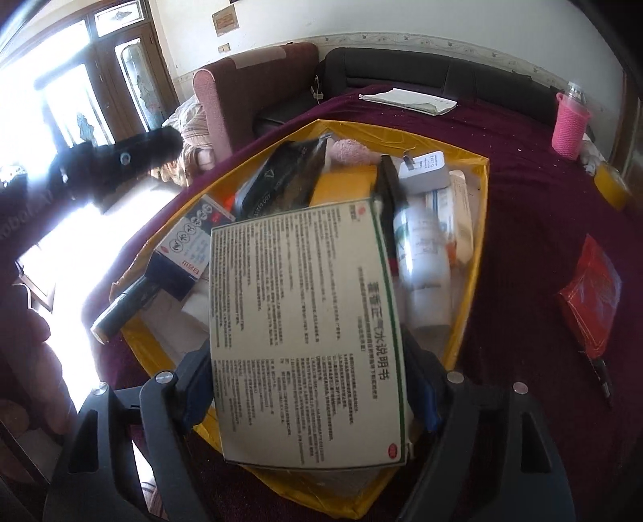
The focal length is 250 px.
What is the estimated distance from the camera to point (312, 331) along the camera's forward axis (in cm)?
8.5

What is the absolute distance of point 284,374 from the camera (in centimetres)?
8.1

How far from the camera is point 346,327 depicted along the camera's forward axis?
0.273 feet

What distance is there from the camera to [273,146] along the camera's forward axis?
0.255 metres

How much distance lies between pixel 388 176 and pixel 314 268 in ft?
0.579

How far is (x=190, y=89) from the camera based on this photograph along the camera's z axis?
210.8 centimetres

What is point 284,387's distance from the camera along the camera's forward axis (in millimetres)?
79

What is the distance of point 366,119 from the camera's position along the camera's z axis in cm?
39.3

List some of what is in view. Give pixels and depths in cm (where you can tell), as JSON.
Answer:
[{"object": "red packet", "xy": [595, 289]}, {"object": "tray", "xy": [482, 225]}, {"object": "flat white box", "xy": [306, 341], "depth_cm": 8.4}, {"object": "pink-sleeved bottle", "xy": [571, 123]}, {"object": "folded white paper", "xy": [410, 100], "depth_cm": 43.0}]

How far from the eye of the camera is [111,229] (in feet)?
5.609

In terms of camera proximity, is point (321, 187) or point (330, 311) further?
point (321, 187)

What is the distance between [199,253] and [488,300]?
20.9 cm

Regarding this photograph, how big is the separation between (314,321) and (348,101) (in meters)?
0.515

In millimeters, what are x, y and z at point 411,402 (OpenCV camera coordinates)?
(38, 52, 76)

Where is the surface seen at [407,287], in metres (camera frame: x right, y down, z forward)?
(0.055, 0.014, 0.133)

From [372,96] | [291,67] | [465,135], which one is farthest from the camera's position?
[291,67]

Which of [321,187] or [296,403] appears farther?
[321,187]

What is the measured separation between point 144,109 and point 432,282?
3271 millimetres
